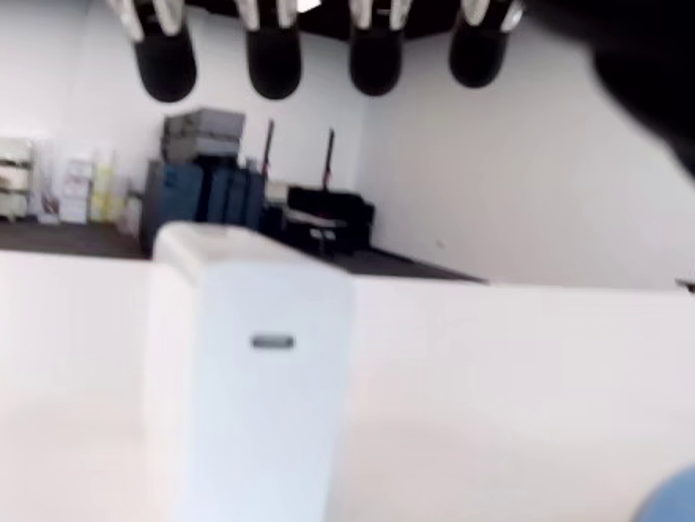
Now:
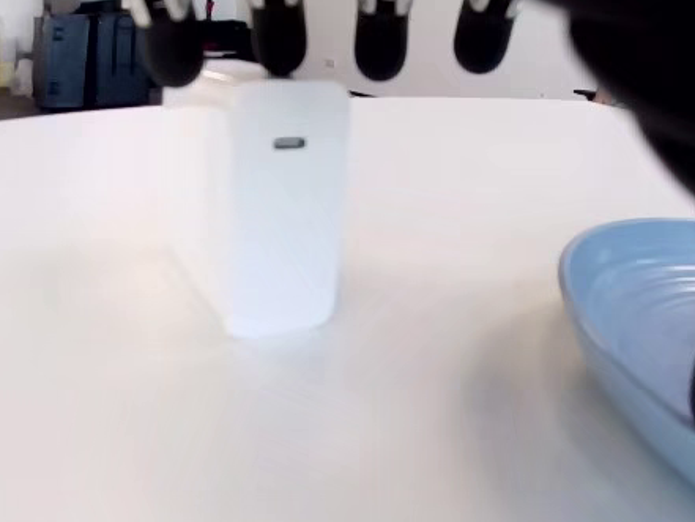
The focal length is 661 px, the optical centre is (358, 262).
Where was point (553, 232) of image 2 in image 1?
[623, 453]
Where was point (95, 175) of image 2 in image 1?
[121, 329]
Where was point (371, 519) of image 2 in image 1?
out of view
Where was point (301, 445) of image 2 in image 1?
out of view
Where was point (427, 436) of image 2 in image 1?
out of view
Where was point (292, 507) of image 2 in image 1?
out of view
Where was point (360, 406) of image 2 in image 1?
out of view
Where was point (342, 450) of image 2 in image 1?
out of view
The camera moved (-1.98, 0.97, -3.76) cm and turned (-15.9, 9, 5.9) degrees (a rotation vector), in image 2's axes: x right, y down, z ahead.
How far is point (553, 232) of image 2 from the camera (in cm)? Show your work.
Same point in image 1: (623, 453)
Lens distortion: too large to triangulate
Depth: about 25.0 cm
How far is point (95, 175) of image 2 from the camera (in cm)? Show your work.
Same point in image 1: (121, 329)
Lens distortion: too large to triangulate
Depth: about 28.3 cm
